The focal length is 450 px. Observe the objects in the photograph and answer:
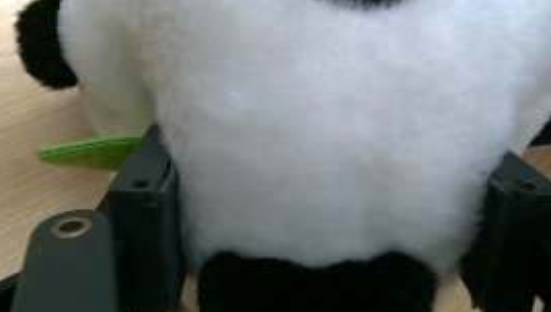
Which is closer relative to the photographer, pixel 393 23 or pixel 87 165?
pixel 393 23

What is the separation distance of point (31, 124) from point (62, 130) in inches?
0.40

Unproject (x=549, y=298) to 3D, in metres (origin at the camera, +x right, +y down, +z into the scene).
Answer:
(0.043, 0.022, 0.071)

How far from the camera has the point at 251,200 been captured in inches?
3.10

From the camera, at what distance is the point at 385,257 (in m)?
0.081

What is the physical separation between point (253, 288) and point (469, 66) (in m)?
0.057

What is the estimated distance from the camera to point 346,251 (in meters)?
0.081

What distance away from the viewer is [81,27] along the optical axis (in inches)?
3.88

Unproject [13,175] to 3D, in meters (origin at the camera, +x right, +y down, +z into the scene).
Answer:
(-0.082, 0.006, 0.137)

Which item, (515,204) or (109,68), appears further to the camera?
(109,68)

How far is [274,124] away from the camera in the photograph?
0.278 feet

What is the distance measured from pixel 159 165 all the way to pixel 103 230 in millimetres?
17

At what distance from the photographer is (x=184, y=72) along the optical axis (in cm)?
8.7

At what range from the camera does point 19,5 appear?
0.178 meters

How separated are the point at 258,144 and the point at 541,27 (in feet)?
0.198

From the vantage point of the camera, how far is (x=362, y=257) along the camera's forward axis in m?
0.082

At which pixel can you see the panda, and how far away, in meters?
(323, 81), 0.083 meters
